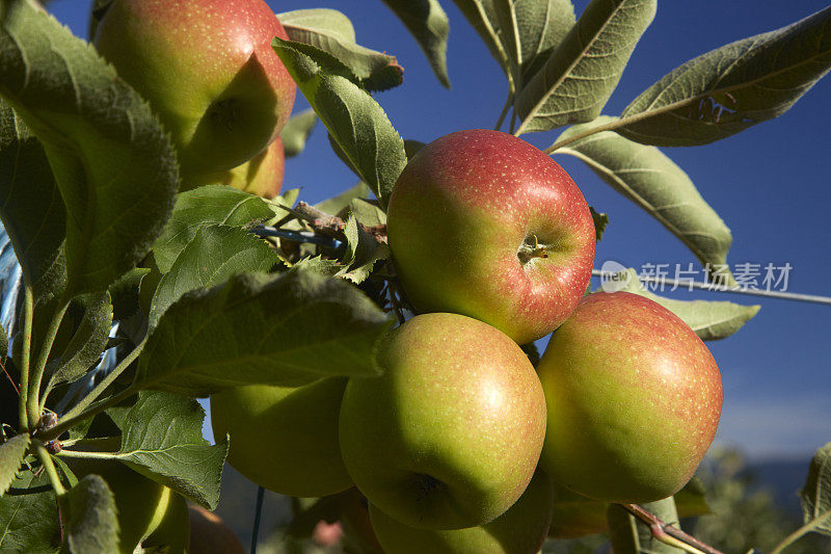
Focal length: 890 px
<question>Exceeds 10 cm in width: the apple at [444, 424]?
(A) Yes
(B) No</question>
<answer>B</answer>
